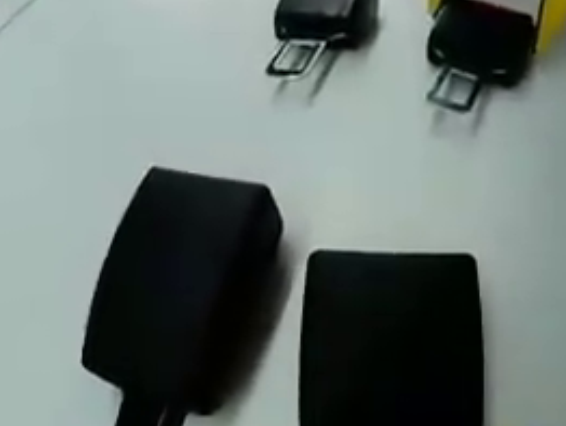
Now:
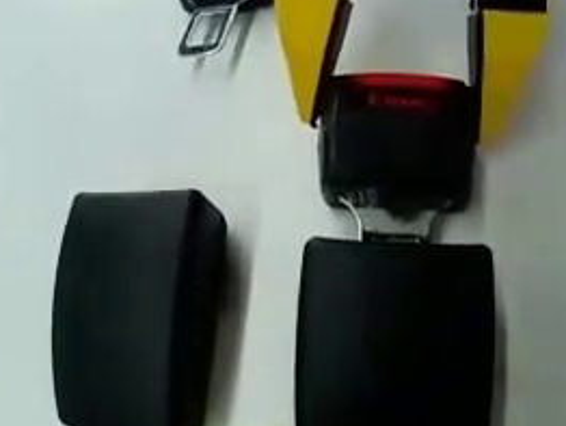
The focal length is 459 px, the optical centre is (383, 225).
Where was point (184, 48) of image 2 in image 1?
[271, 69]
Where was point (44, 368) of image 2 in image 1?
[76, 321]
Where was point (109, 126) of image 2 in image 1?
[188, 123]
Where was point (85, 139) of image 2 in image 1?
[163, 129]
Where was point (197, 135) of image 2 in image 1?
[270, 147]
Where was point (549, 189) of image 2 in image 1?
out of view
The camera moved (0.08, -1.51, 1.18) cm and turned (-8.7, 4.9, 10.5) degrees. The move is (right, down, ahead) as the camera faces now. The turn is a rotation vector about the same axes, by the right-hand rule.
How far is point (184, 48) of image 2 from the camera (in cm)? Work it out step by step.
In image 1: (271, 69)
Lens distortion: too large to triangulate
Estimated depth ≈ 17.9 cm
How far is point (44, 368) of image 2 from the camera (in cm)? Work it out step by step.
In image 1: (76, 321)
Lens distortion: too large to triangulate
Estimated depth ≈ 12.6 cm
